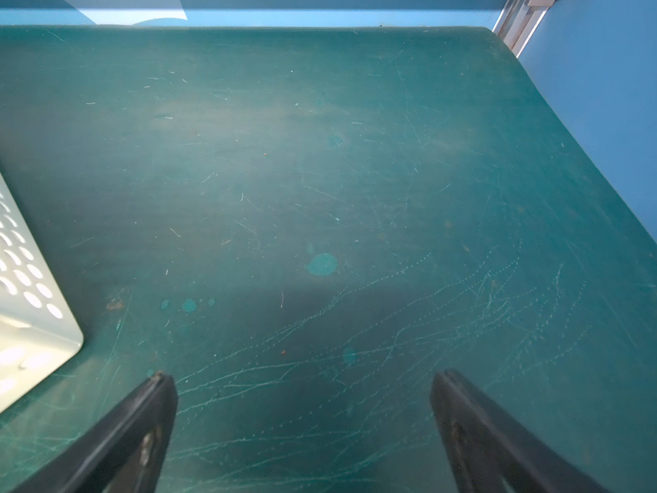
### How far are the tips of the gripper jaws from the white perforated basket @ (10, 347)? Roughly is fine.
around 5 inches

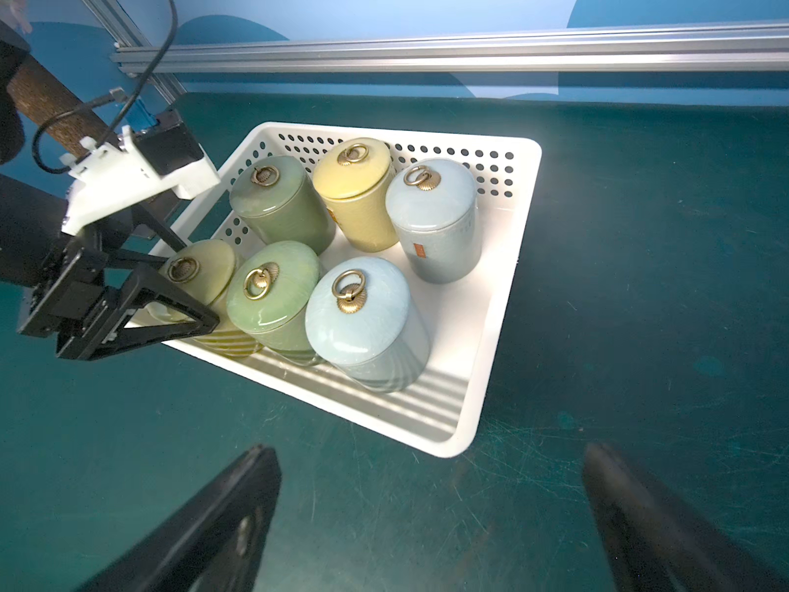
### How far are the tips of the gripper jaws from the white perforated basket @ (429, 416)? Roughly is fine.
around 8 inches

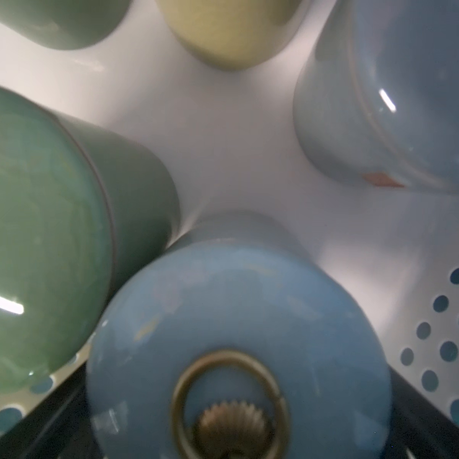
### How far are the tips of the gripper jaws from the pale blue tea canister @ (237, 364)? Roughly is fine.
around 2 inches

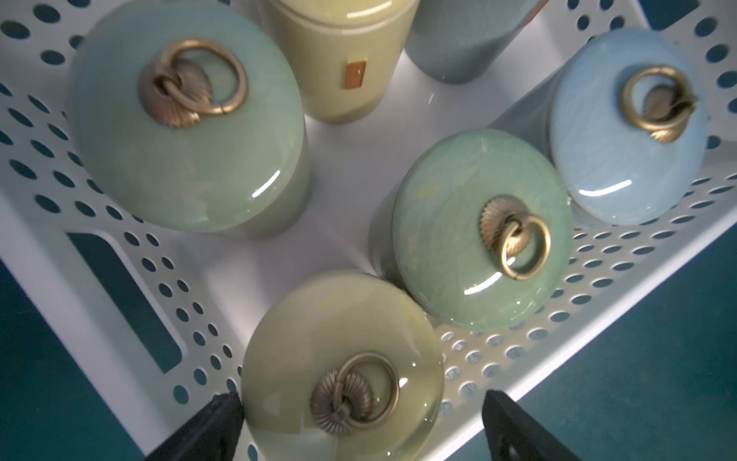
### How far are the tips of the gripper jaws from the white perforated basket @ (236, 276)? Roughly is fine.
around 5 inches

